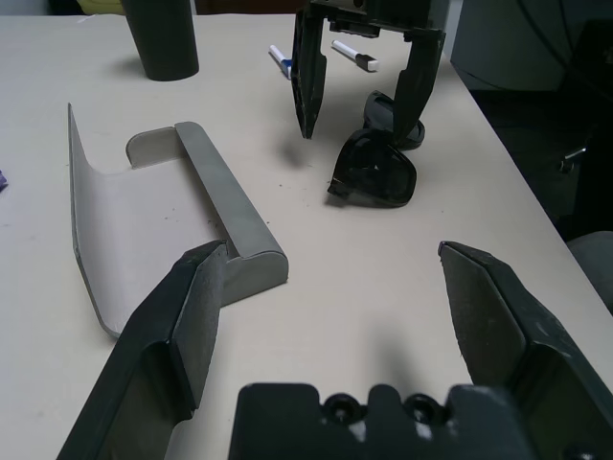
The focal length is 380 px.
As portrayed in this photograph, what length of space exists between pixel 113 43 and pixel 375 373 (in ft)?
2.122

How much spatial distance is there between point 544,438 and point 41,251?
25.1cm

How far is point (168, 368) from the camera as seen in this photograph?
0.082 m

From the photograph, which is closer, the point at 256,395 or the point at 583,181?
the point at 256,395

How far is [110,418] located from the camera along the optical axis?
2.53 inches

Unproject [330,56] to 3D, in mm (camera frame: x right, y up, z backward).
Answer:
(32, 231, -495)

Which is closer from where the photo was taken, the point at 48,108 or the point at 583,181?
the point at 48,108

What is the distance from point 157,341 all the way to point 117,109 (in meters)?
0.375

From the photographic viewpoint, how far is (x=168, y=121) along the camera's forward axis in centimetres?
35.7

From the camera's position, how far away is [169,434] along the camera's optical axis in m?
0.085

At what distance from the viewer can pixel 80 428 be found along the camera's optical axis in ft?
0.205

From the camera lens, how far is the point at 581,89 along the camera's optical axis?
200.5cm

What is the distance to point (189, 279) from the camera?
9.9 cm

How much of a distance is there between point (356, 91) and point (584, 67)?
215.2 cm

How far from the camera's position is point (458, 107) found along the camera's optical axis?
357 mm

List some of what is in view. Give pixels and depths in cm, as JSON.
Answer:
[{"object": "black sunglasses", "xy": [375, 170], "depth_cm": 23.6}]

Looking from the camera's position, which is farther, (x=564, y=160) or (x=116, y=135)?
(x=564, y=160)

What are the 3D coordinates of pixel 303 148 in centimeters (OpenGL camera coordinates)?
(-0.3, 6.7, -30.7)
